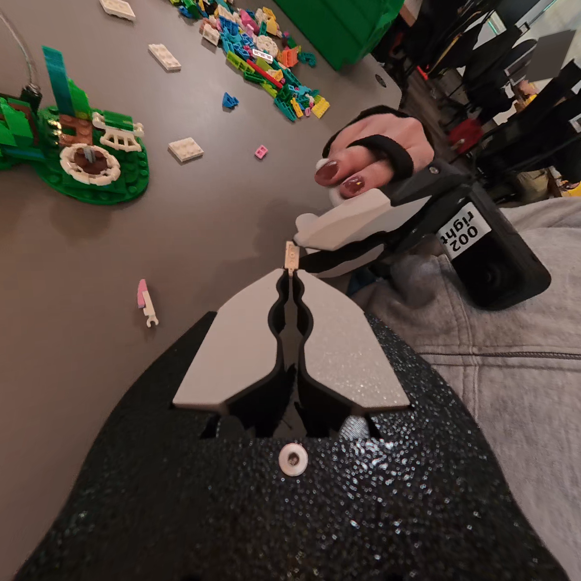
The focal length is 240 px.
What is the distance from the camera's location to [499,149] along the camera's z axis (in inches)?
78.82

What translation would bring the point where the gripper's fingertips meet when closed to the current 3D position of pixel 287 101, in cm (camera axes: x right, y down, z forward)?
(-0.5, -23.0, 16.6)

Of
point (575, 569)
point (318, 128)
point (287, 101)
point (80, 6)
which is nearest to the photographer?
point (575, 569)

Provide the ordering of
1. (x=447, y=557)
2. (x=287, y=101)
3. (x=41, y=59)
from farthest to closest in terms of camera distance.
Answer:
(x=287, y=101)
(x=41, y=59)
(x=447, y=557)

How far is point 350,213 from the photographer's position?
0.13 m

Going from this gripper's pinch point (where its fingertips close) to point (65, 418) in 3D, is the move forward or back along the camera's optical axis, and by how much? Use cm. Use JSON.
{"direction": "back", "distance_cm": 2.3}

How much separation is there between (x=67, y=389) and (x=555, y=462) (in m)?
0.26

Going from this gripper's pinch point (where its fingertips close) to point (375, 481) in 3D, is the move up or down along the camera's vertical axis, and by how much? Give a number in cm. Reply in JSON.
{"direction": "down", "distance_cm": 4.6}

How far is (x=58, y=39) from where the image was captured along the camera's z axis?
0.18 meters

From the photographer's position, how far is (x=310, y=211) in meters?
0.27

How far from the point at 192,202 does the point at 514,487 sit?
10.93 inches

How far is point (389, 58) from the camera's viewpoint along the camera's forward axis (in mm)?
2500

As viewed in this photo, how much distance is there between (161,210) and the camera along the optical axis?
0.18 m

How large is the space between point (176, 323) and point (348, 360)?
5.02 inches

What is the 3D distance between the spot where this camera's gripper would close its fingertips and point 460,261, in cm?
15.4

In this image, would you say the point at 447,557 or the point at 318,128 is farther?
the point at 318,128

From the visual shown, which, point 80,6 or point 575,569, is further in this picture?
point 80,6

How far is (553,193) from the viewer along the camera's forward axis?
6.642 feet

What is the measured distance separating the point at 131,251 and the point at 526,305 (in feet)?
0.94

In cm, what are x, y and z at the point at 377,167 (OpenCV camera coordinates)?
(5.2, -7.4, 14.7)

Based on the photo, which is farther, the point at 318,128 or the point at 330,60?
the point at 330,60

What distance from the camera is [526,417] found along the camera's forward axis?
14.7 cm

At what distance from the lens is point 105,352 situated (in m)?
0.14

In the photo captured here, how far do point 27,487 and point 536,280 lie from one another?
0.985 ft

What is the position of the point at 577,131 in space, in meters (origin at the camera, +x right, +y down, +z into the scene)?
(1.775, -0.985, 1.509)

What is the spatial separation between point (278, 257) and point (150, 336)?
0.397 ft

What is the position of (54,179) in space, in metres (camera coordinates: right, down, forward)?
(-0.144, -0.068, 0.149)
